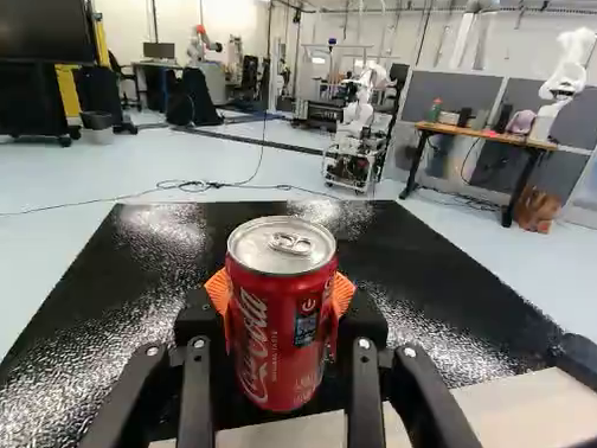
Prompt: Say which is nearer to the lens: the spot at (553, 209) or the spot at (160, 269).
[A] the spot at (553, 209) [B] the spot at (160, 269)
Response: [B]

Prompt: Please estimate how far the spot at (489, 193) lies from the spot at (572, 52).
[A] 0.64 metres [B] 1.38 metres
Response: [B]

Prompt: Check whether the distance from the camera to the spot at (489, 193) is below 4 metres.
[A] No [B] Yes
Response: [B]

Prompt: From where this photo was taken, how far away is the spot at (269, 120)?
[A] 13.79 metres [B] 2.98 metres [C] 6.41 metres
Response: [C]

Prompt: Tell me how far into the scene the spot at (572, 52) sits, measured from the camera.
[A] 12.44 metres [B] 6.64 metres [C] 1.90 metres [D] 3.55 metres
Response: [C]

